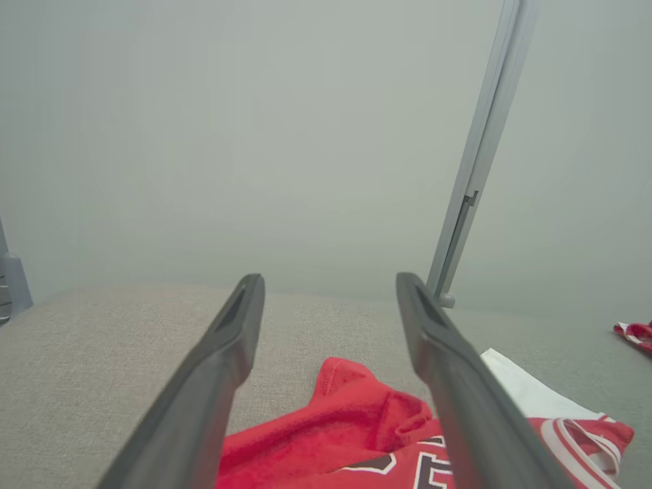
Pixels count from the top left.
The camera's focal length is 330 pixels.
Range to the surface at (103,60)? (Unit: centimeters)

61.5 centimeters

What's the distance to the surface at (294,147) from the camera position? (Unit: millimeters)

677 millimeters

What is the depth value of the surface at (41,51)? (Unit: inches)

23.8 inches

